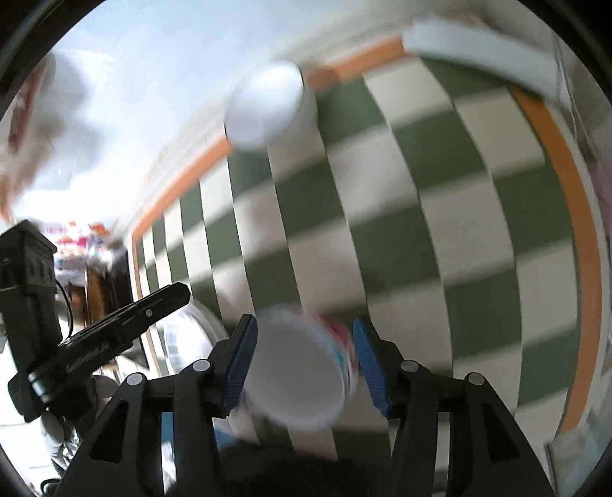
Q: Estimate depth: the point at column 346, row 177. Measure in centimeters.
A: The point at column 346, row 177 sits about 24.1 centimeters away.
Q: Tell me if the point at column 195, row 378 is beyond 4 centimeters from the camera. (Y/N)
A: Y.
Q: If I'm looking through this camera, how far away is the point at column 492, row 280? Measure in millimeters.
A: I'd say 170 millimeters.
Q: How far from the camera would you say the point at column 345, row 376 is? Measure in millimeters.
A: The depth is 172 millimeters.
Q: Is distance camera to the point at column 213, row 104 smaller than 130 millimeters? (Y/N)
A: N.
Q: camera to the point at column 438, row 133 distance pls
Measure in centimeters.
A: Estimated at 18.6 centimeters.
